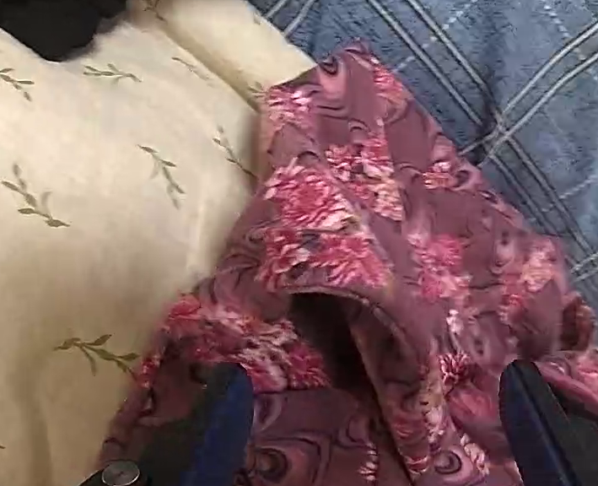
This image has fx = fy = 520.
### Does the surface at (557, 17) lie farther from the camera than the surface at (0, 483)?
Yes

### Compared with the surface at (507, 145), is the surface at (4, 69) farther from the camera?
No

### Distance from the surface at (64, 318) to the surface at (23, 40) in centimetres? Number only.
13.3

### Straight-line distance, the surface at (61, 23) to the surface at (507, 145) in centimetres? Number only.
29.1

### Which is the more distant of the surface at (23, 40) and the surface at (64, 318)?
surface at (23, 40)

